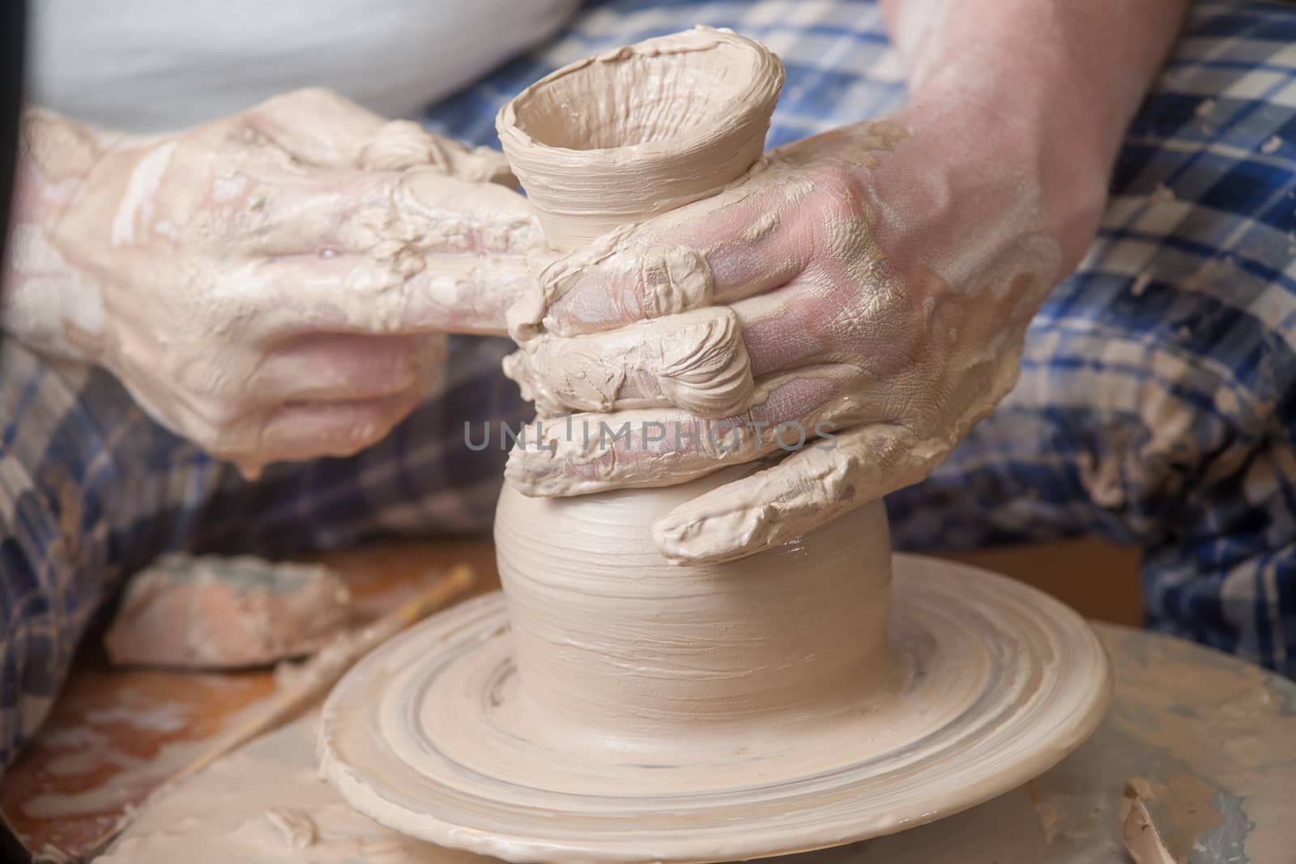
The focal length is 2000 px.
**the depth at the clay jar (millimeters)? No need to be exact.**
Looks like 562 mm.

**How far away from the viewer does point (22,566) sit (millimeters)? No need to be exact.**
Estimated at 756 mm.

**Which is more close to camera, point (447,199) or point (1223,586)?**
Point (447,199), it seems.

